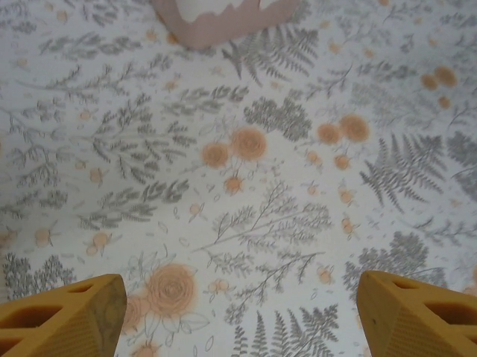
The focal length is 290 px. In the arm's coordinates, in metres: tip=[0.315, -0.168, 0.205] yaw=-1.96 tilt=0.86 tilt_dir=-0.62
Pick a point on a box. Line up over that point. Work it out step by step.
Box: pixel (223, 18)
Spot straight below the gripper: (190, 293)
Error right in the picture ≈ 0.021 m
Error up in the picture ≈ 0.287 m
Picture right, in the arm's axes = (cos(yaw), sin(yaw)) = (cos(-1.96), sin(-1.96)) = (-0.379, -0.925)
Picture up, in the arm's axes = (-sin(yaw), cos(yaw)) = (0.925, -0.379)
Move = error right × picture right + error up × picture up = 0.021 × (-0.379, -0.925) + 0.287 × (0.925, -0.379) = (0.258, -0.128) m
New position = tip + move = (0.315, -0.168) + (0.258, -0.128) = (0.573, -0.296) m
Distance to move = √(0.258² + (-0.128)²) = 0.288 m
Lined up to begin with (within 0.02 m)? 0.288 ≥ 0.02, so no
